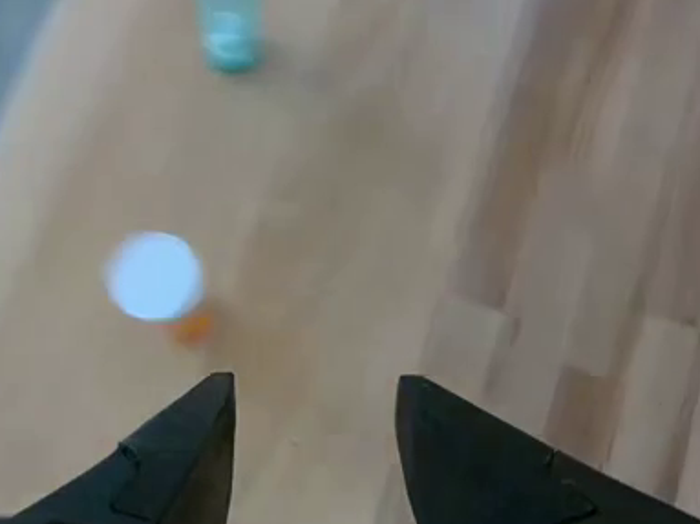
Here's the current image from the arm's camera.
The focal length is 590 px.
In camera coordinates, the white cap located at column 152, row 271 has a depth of 17.2 centimetres.
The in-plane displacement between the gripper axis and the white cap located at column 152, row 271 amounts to 4.5 centimetres to the left and 0.5 centimetres up.
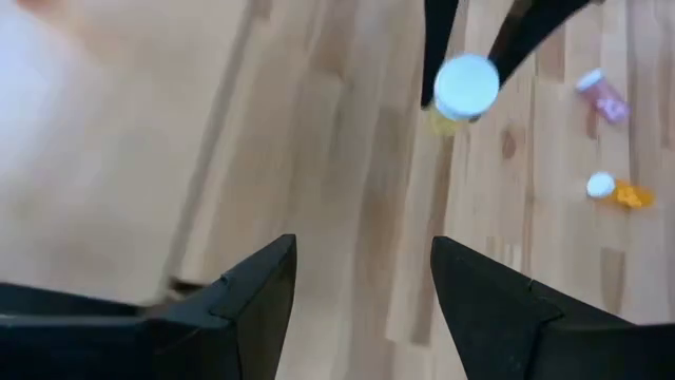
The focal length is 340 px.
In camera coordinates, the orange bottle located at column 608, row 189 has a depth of 36.8 centimetres.
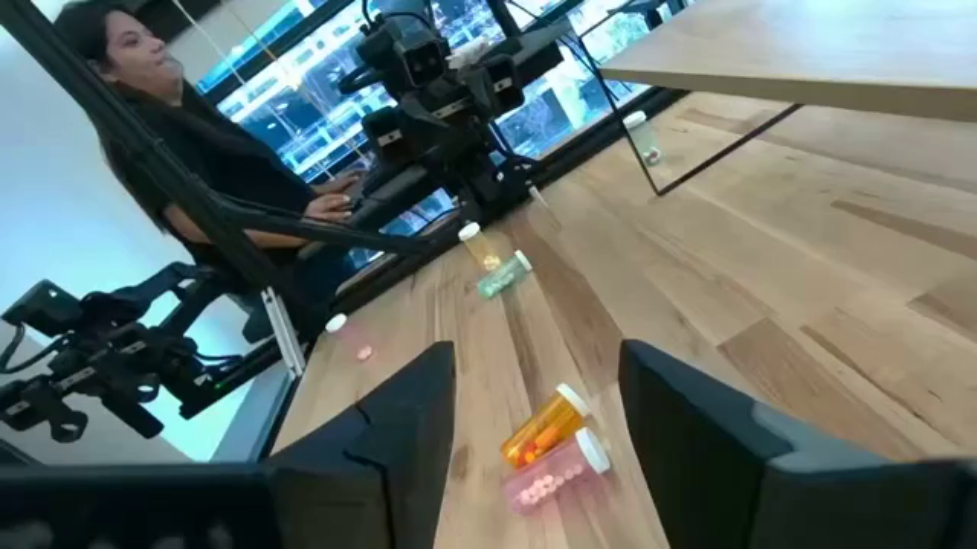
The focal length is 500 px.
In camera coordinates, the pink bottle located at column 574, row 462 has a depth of 30.1 centimetres.
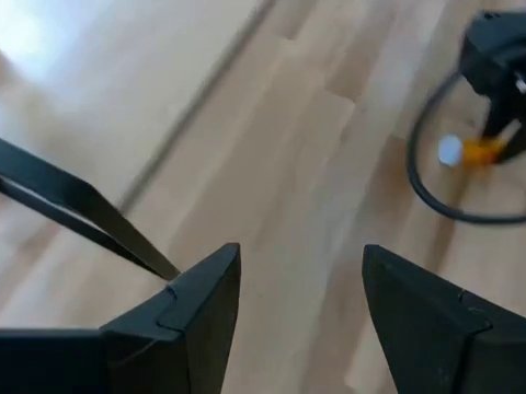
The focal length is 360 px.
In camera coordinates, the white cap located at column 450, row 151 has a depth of 35.4 centimetres.
